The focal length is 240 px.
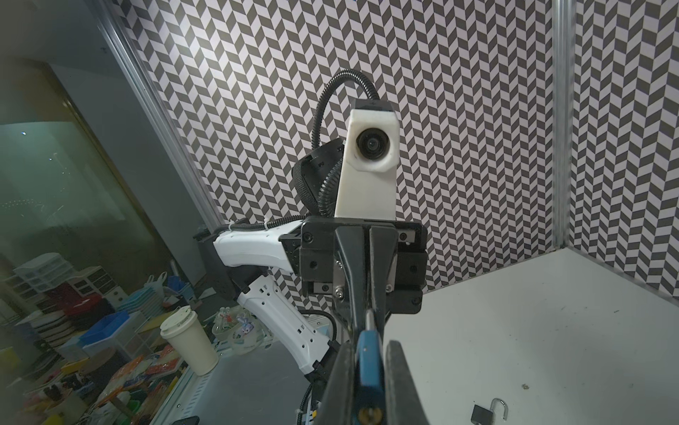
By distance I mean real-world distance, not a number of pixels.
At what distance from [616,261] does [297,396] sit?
2.930ft

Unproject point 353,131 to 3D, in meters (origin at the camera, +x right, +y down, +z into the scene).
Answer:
(-0.007, -0.056, 0.150)

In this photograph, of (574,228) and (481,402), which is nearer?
(481,402)

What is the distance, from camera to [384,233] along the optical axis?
0.526 ft

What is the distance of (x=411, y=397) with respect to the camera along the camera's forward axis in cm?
6.6

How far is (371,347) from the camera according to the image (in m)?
0.091

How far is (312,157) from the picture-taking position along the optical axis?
9.28 inches

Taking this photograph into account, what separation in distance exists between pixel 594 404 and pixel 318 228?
55.6 centimetres

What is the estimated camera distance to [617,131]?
1.775 feet

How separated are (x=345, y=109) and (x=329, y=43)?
0.138 m

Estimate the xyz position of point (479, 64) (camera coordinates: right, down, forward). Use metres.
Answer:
(0.288, -0.384, 0.599)

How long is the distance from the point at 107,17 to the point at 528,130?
39.66 inches

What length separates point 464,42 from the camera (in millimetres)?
579

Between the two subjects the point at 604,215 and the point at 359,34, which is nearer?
the point at 359,34

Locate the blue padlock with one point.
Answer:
(368, 362)

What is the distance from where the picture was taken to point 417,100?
24.24 inches

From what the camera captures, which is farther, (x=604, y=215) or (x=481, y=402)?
(x=604, y=215)

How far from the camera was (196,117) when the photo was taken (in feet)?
1.902
